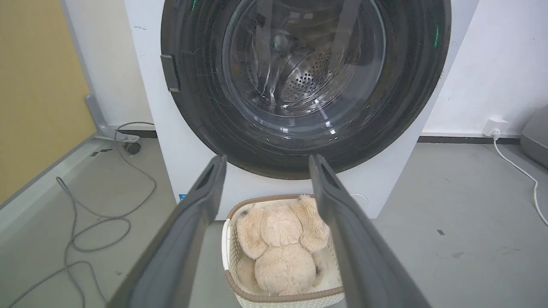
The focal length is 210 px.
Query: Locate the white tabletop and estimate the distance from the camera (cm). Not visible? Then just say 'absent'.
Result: absent
Query: Locate the washing machine door and estimate the distance from the camera (cm). Not visible? Then just say 'absent'.
Result: [299, 72], 44.6 cm
Query: How far does the camera sit from the point at [450, 212]? Report lengths in cm.
Result: ~72.3 cm
